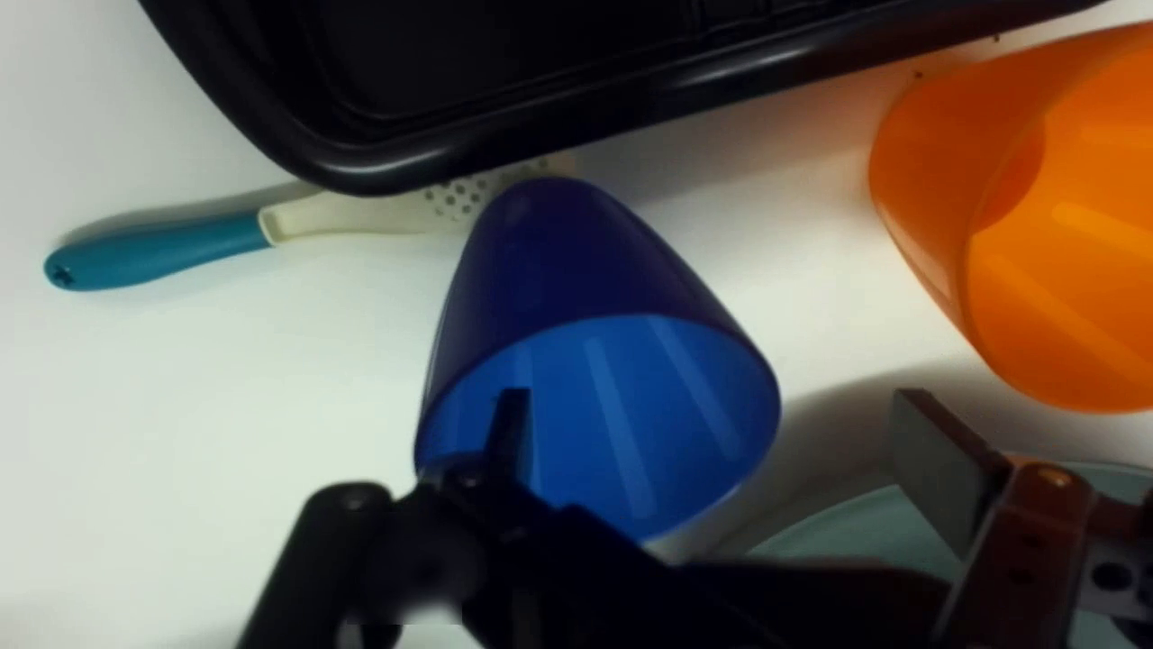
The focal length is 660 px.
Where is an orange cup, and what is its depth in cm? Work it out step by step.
Pixel: (946, 171)
Edges: (1010, 54), (1010, 385)
Span in the image = 385 − 54 = 331 px
Physical span ≈ 7.1 cm
Depth = focal length × physical span ÷ span in the image = 660 × 7.1 ÷ 331 = 14.2 cm
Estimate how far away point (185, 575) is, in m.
0.26
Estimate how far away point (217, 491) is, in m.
0.24
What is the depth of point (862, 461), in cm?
24.2
